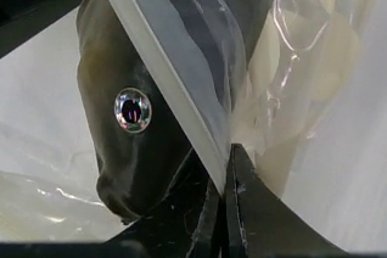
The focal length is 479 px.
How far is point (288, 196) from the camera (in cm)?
21.7
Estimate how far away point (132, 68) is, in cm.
12.0
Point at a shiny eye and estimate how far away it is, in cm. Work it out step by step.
Location: (133, 108)
Edges: (133, 88), (133, 133)
Span in pixels = 133 - 88 = 45 px
Real span ≈ 1.2 cm
Depth = focal length × real span / span in pixels = 479 × 1.2 / 45 = 12.8 cm
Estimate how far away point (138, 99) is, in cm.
12.1
